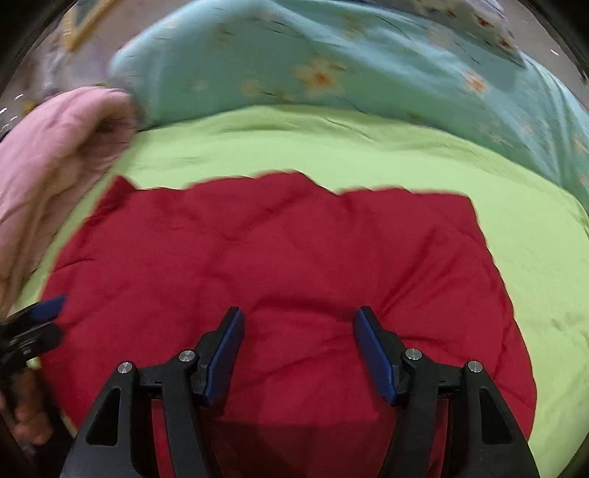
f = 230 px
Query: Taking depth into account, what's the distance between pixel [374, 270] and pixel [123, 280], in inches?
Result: I'd say 7.1 inches.
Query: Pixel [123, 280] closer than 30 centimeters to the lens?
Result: yes
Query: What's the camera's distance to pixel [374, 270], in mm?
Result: Pixel [374, 270] sits about 124 millimeters away.
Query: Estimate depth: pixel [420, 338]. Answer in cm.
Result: 9.8 centimeters.
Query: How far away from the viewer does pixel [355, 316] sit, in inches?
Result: About 4.2 inches from the camera.
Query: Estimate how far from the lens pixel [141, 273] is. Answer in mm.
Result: It's about 139 millimeters away.
